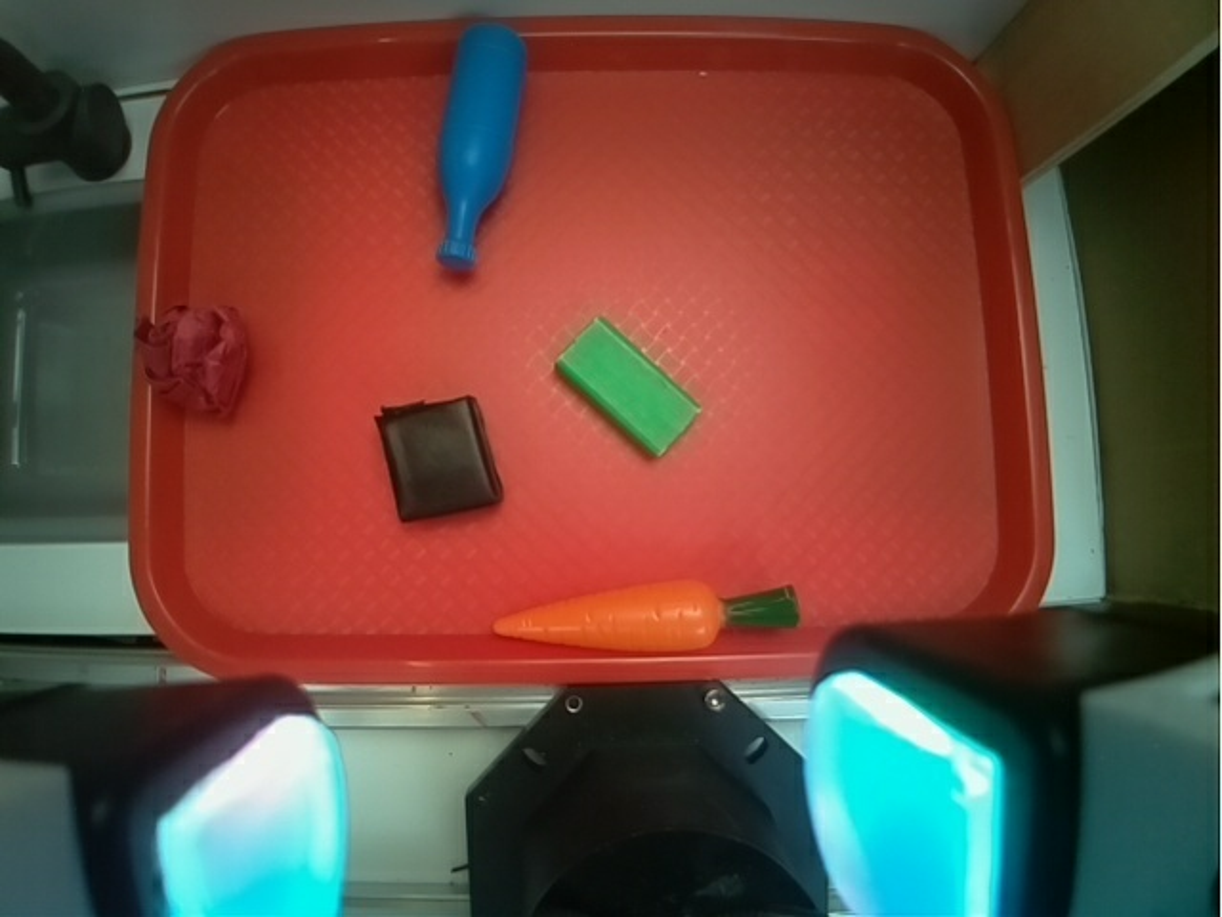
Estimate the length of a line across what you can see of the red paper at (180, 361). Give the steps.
Real size ~ 4.4 cm
Edge pixels: (140, 361), (247, 361)
Size in pixels = 247 - 140 = 107 px
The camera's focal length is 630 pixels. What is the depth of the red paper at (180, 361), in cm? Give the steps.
Depth = focal length * real size / size in pixels = 630 * 4.4 / 107 = 25.9 cm
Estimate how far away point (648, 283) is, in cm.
28.6
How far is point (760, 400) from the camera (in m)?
0.282
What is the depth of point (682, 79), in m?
0.294
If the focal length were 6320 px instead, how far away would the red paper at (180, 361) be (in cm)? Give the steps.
Depth = focal length * real size / size in pixels = 6320 * 4.4 / 107 = 259.9 cm
